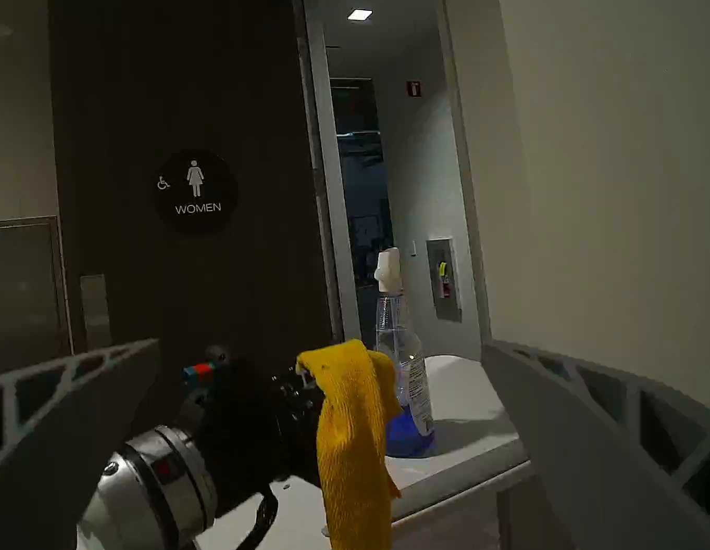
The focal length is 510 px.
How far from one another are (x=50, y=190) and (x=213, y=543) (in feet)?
5.072

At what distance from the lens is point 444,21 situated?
3.643 ft

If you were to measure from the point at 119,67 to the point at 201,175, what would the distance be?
0.457 meters

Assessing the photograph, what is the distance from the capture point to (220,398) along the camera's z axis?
32.5cm

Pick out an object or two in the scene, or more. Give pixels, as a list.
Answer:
- spray bottle (397, 346)

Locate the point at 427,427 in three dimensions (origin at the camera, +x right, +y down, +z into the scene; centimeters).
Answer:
(9.9, 20.8, 70.5)

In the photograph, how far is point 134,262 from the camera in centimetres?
161.3

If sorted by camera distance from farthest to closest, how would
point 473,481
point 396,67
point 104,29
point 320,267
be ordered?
point 396,67, point 320,267, point 104,29, point 473,481

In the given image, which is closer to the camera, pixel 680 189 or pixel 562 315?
pixel 680 189

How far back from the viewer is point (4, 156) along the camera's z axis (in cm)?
156.4

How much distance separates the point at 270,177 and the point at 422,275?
8.685 ft

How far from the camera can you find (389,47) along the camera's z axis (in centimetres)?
369.1

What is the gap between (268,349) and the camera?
185.2 cm

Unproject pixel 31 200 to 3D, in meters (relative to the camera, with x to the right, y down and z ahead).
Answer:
(-1.117, -0.242, 1.613)

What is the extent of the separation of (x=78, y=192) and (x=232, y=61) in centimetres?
72.3

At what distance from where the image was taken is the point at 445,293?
13.242 feet

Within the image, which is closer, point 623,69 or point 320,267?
point 623,69

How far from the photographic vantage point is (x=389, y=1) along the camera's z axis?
2980mm
